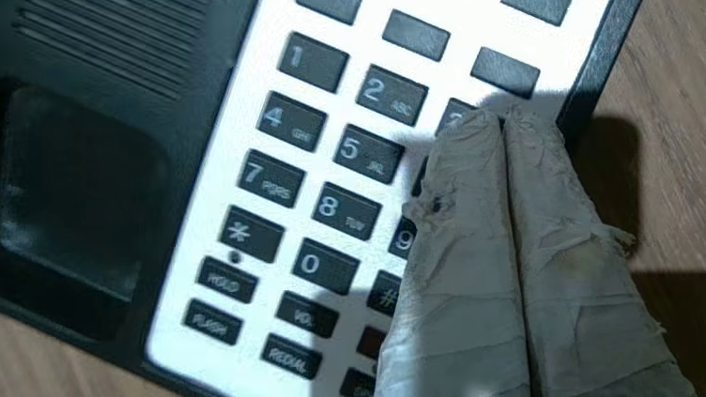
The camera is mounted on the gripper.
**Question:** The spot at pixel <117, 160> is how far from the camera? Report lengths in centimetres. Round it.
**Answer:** It's roughly 17 centimetres from the lens.

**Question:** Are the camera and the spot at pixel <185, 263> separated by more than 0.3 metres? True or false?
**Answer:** False.

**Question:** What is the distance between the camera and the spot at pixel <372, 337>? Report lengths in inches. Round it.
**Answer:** 6 inches from the camera.

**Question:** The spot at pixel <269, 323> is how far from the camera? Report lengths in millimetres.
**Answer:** Roughly 161 millimetres.

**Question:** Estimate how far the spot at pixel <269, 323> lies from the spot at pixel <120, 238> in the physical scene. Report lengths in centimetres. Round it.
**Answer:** Just about 5 centimetres.

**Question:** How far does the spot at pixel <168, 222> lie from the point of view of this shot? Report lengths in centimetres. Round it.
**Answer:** Roughly 16 centimetres from the viewpoint.

